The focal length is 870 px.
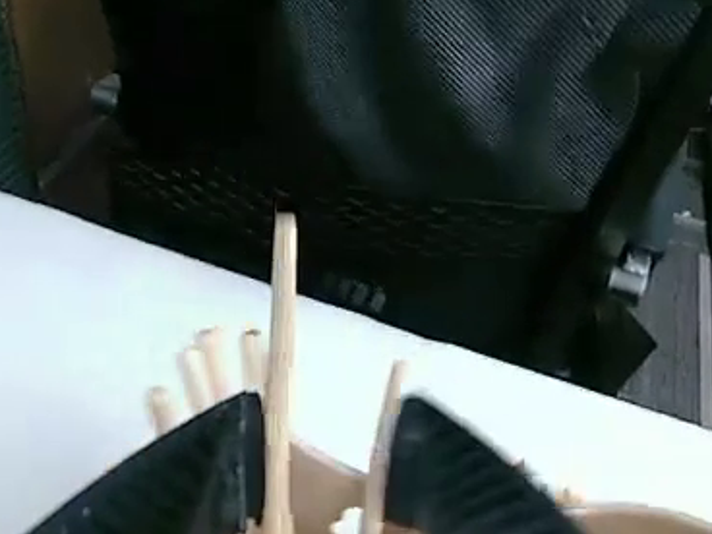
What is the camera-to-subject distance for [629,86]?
54.0cm

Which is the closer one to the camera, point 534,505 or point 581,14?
point 534,505

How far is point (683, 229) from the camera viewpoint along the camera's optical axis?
173.4 centimetres

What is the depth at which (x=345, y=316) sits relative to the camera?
0.465 meters

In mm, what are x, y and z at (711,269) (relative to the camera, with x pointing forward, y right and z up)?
(1656, 661, -6)

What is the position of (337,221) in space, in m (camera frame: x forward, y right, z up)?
(0.712, -0.015, 0.037)

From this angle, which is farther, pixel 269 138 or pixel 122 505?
pixel 269 138

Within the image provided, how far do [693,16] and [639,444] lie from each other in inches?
9.03

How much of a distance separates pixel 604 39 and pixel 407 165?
0.176 m

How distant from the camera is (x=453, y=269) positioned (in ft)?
2.381

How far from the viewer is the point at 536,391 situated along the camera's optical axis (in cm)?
44.3

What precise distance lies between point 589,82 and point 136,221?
42.8cm

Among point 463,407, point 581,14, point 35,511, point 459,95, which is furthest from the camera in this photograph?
point 459,95

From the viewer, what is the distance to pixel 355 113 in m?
0.616

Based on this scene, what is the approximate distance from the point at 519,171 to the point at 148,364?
321 millimetres

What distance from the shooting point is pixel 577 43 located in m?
0.517

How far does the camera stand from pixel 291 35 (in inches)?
22.73

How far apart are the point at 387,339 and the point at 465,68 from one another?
19.5cm

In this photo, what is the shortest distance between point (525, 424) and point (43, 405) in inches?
9.01

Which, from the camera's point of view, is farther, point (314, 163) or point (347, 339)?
point (314, 163)

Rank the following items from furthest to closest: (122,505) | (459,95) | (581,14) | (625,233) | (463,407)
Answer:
(625,233)
(459,95)
(581,14)
(463,407)
(122,505)

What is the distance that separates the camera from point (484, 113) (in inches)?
22.82

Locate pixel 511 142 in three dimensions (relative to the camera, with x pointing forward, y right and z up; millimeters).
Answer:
(599, 106, 85)
